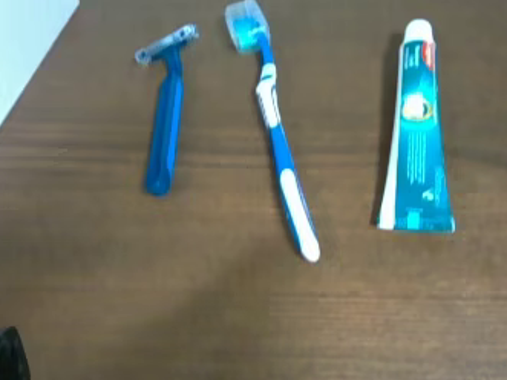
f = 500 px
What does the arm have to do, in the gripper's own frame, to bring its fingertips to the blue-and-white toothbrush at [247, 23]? Go 14 mm left, 24 mm up and 267 mm forward.
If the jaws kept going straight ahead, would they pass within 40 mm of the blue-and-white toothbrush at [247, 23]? Yep.
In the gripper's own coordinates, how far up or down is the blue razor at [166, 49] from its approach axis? Around 9 mm up, I think.
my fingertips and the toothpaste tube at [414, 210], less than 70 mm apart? Nope.
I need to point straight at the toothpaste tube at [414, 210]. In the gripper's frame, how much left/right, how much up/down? To center the toothpaste tube at [414, 210] on the tool axis, the gripper moves 72 mm right and 47 mm down.
